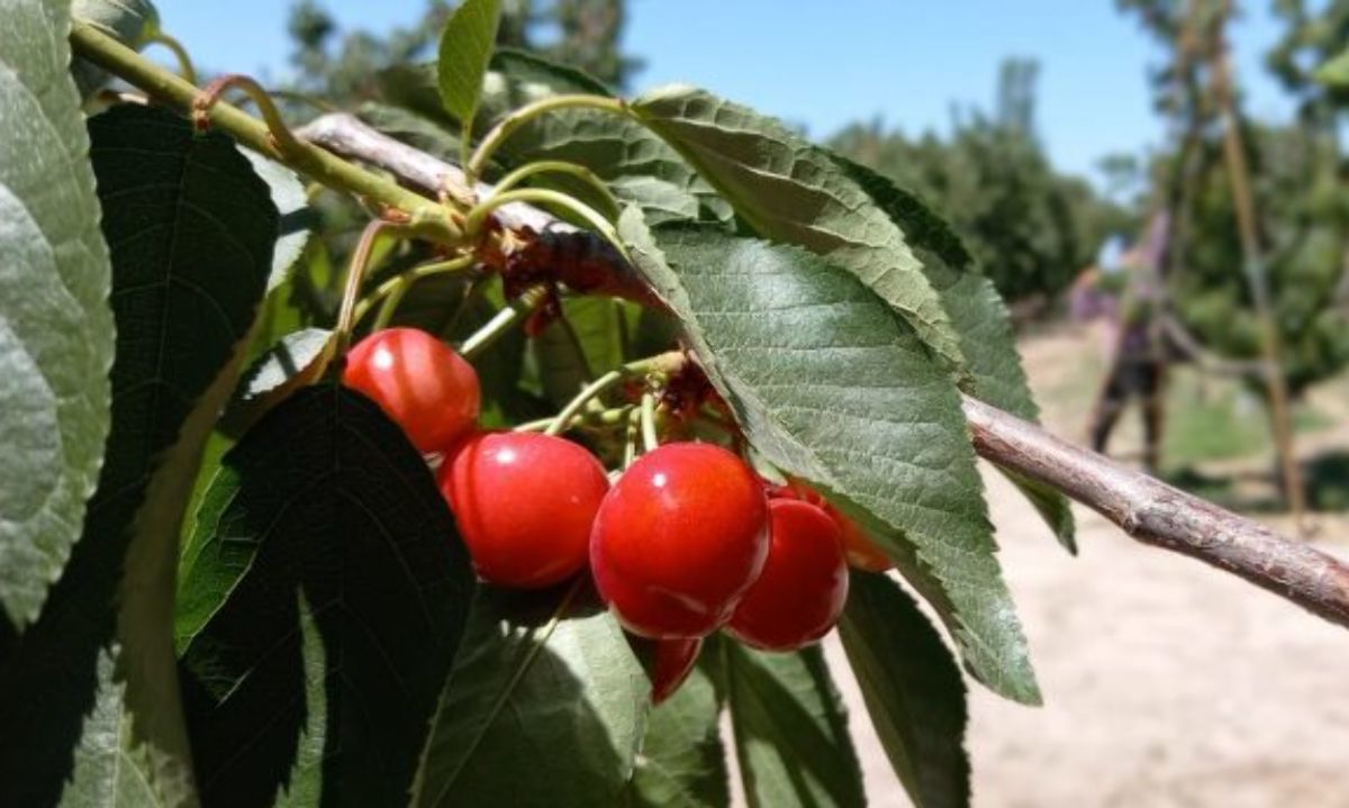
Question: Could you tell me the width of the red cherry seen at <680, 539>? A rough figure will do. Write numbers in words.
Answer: Twenty-one millimetres

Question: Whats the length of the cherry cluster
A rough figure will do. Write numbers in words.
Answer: Sixty-nine millimetres

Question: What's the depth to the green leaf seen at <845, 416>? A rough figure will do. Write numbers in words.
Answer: Two hundred sixty-seven millimetres

